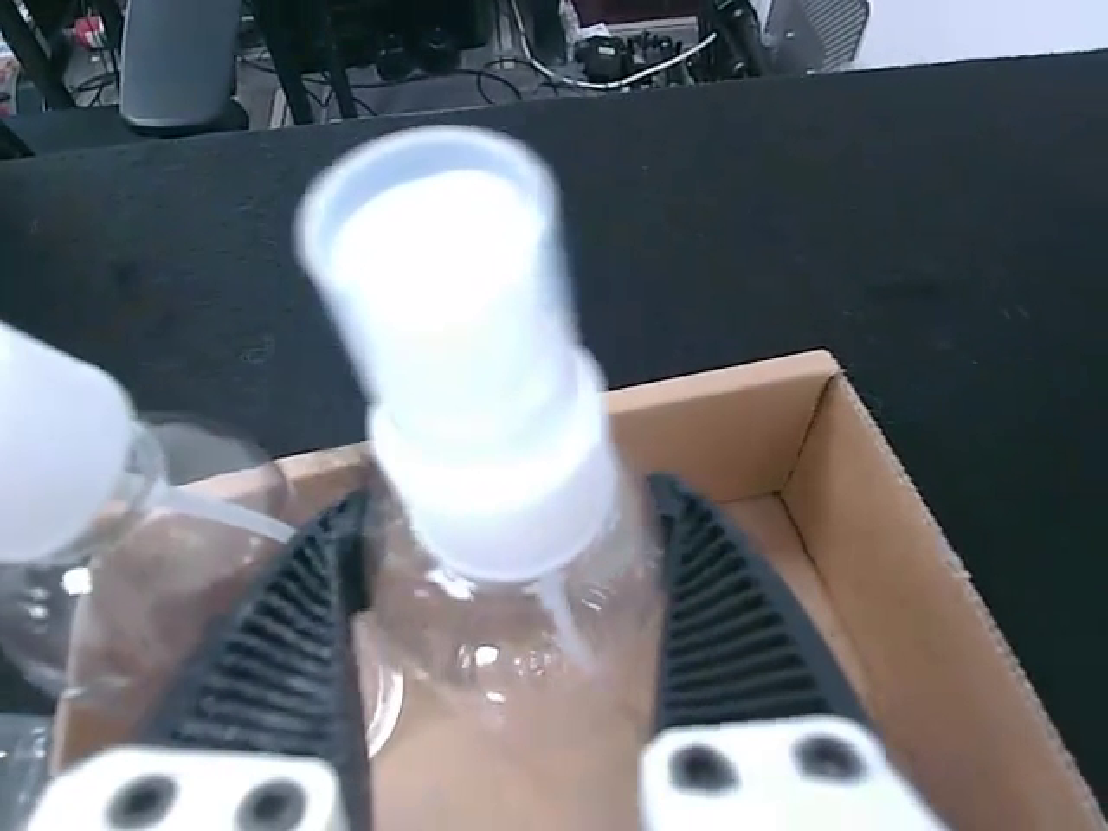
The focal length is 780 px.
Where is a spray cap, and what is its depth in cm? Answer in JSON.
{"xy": [63, 407], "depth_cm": 7.8}
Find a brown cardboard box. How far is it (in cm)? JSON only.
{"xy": [771, 437], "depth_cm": 17.3}
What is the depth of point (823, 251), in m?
0.238
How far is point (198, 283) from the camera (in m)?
0.230
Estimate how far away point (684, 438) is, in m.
0.169
